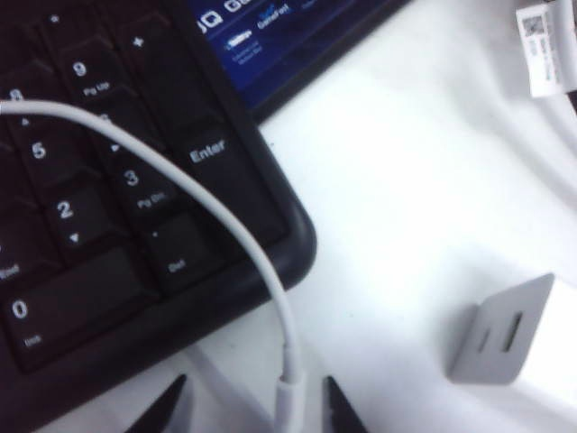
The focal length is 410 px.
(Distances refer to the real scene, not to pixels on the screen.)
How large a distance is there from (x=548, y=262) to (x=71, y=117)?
160 mm

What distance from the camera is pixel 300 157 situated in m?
0.160

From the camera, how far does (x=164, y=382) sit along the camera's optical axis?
130mm

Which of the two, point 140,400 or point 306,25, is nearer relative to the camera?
point 140,400

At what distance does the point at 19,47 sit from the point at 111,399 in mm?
111

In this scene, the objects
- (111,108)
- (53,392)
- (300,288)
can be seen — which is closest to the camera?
(53,392)

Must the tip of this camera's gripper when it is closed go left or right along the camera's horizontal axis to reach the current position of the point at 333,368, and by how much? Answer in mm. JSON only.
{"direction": "right", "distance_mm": 21}

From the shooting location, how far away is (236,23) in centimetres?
17.1

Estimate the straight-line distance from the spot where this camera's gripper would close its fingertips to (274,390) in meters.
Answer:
0.038

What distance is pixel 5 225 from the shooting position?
0.107 metres

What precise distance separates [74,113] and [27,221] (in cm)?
3.1

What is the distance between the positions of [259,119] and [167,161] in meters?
0.063

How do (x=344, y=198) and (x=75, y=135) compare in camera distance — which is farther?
(x=344, y=198)

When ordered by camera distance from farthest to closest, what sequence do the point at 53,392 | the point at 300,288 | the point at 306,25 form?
the point at 306,25, the point at 300,288, the point at 53,392

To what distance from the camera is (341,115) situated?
6.60 inches

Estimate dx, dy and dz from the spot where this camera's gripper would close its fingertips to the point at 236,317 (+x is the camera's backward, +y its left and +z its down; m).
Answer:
(-0.015, 0.007, -0.011)

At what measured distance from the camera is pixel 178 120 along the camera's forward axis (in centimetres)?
11.7

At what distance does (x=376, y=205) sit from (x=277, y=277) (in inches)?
2.49

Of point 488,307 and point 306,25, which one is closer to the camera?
point 488,307

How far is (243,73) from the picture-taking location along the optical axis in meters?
0.162

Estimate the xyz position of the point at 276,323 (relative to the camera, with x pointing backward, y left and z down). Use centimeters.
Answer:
(-13.7, 0.7, 3.5)

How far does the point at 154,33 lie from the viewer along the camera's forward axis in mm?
128

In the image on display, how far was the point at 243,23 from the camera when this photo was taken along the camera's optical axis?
17.1 cm

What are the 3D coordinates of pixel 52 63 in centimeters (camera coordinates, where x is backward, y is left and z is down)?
(-12.2, 7.2, -4.6)

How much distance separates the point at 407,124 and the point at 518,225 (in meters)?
0.057

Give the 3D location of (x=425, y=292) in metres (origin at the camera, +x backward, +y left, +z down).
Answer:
(-0.142, -0.045, 0.026)

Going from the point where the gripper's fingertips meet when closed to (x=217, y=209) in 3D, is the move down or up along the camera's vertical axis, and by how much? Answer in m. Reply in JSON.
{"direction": "up", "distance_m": 0.040}
